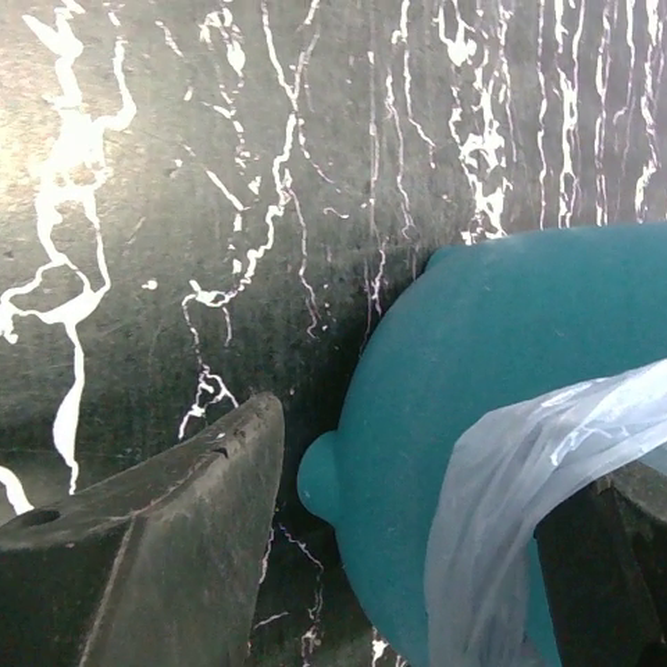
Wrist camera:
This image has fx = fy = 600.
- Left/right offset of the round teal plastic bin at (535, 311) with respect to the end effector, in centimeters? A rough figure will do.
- right 4 cm
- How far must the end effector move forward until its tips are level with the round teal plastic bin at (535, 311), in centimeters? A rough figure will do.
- 4 cm
